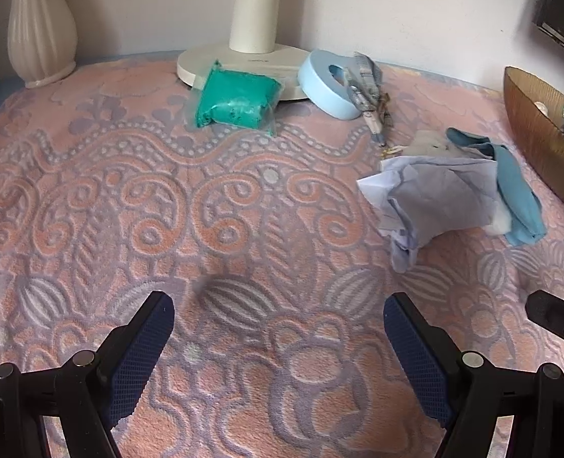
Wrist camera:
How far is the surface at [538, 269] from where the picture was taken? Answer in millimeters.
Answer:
168
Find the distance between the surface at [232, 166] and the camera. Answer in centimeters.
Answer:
18.9
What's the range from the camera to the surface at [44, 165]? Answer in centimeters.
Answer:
16.3
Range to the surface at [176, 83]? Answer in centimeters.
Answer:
24.1
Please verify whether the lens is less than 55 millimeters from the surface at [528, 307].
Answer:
No
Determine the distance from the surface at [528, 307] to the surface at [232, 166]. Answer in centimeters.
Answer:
20.4
